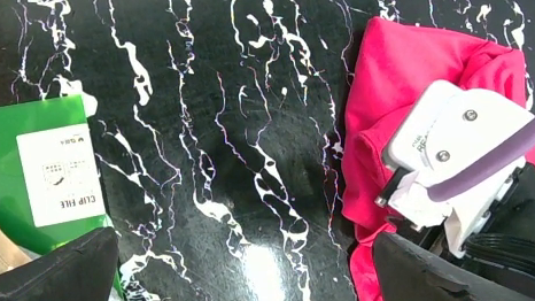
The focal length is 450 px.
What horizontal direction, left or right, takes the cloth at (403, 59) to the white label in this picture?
left
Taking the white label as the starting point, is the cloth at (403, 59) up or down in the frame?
up
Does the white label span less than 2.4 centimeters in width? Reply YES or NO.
NO
